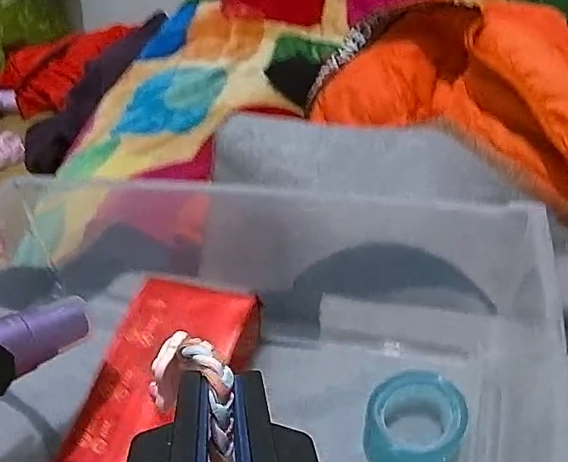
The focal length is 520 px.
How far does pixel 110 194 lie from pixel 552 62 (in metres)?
0.329

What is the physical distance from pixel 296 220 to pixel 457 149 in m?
0.194

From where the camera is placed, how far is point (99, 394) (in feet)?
0.647

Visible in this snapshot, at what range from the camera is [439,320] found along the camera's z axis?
218mm

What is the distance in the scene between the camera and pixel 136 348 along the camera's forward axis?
8.36 inches

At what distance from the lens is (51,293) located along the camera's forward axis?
28.2cm

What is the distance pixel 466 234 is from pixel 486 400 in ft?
0.223

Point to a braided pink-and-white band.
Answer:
(219,459)

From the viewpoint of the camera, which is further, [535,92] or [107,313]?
[535,92]

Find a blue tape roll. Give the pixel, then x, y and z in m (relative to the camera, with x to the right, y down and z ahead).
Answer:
(419,426), at (0.052, 0.071, 0.180)

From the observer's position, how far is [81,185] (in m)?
0.235

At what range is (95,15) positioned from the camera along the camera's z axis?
1741 millimetres

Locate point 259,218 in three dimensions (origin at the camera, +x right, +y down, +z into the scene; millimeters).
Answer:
(-10, -5, 215)

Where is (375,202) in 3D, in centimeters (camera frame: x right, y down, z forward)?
(3.5, -1.1, 19.6)

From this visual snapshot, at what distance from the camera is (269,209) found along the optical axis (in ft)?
0.692

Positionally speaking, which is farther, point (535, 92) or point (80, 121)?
point (80, 121)

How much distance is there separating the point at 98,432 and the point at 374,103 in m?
0.325

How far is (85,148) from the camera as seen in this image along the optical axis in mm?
601

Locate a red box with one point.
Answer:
(138, 401)

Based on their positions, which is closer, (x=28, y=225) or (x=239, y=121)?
(x=28, y=225)
